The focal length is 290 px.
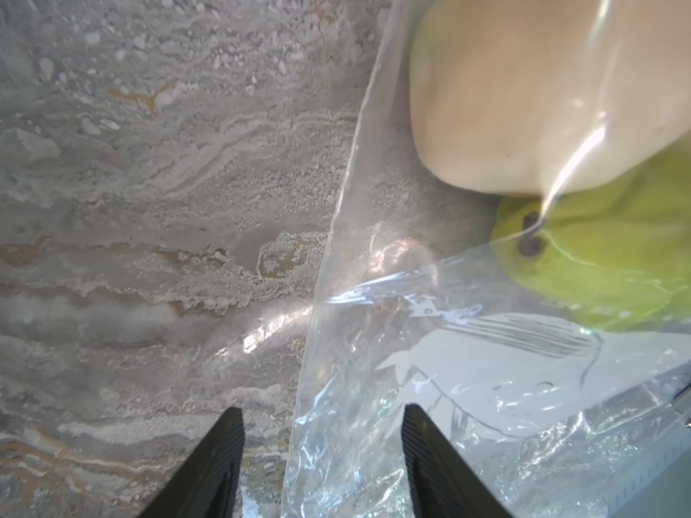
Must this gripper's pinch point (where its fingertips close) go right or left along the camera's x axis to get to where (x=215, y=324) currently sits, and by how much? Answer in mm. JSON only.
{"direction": "left", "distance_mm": 47}

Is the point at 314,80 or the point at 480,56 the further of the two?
the point at 314,80

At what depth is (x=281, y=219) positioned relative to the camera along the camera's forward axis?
0.379 ft

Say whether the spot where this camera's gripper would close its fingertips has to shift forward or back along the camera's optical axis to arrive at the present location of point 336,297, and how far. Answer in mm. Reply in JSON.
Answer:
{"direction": "forward", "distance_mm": 39}

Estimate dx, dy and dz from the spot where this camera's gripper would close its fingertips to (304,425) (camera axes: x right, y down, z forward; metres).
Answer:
(-0.014, 0.030, 0.052)

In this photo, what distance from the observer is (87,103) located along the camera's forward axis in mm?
84

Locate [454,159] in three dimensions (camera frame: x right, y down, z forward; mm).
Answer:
(33, -29, 92)

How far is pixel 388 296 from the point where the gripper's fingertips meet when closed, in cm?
6.4

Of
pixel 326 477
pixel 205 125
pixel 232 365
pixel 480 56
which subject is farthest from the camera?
pixel 326 477

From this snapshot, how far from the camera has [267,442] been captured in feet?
0.467

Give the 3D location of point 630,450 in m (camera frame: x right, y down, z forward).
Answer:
(0.256, 0.162, 0.286)

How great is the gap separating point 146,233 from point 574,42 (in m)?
0.133

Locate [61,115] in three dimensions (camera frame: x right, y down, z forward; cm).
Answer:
(-8.8, -4.2, 8.2)

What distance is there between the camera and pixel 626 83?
0.074m

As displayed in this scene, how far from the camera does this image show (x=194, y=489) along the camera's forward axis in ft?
0.201

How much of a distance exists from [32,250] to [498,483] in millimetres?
300

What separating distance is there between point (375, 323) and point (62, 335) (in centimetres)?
12.6

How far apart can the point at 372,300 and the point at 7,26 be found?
150 mm

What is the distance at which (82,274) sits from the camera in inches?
3.75

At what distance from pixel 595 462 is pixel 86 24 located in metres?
0.414

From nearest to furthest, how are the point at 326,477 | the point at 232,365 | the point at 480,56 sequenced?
the point at 480,56 → the point at 232,365 → the point at 326,477

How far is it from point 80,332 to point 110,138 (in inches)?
2.60

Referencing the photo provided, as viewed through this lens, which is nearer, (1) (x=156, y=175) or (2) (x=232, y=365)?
(1) (x=156, y=175)

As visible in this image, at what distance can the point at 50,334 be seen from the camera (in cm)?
9.6

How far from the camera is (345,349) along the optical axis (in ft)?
0.473

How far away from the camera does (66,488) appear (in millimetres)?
112
